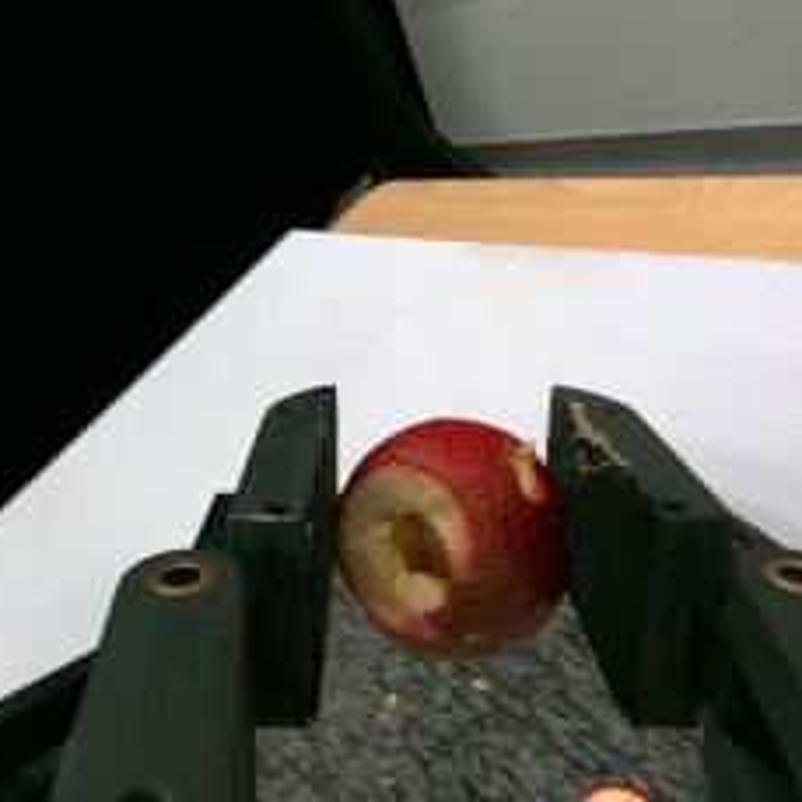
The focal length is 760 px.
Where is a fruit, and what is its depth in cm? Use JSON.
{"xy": [450, 530], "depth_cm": 8.4}
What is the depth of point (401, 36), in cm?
137.1
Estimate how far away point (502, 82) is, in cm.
138.6
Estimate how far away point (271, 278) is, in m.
0.560
